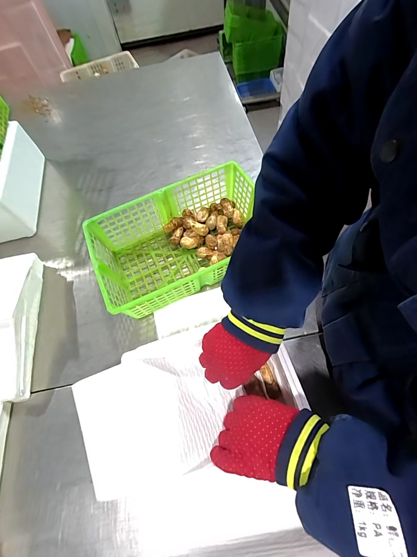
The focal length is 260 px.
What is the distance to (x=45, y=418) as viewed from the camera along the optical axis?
0.470 m

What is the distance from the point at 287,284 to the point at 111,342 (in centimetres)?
38.1

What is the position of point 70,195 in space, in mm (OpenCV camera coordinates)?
(-369, -222, 697)

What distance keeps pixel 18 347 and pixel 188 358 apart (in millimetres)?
326

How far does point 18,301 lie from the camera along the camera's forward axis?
1.633 ft

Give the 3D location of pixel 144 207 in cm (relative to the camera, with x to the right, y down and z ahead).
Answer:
(-13.3, -14.8, 54.3)

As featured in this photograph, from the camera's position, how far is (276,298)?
0.930 ft

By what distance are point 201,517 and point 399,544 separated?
31.4cm

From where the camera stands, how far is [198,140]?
744mm

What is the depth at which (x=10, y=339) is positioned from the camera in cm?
47.3

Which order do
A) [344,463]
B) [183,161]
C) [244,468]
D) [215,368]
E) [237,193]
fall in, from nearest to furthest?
[344,463] < [244,468] < [215,368] < [237,193] < [183,161]

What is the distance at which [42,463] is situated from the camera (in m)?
0.440

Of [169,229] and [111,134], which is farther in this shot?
[111,134]

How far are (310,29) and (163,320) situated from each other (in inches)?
48.84

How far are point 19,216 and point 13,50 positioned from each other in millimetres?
1351

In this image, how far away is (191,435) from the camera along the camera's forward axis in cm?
34.1

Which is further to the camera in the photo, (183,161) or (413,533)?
(183,161)

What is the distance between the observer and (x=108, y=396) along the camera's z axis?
38.3 centimetres

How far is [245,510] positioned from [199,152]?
0.777 metres

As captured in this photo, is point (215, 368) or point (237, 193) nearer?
point (215, 368)

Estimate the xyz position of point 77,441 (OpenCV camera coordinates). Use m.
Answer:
(-0.226, 0.281, 0.452)

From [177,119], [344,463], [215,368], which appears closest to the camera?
[344,463]

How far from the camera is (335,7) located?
858mm
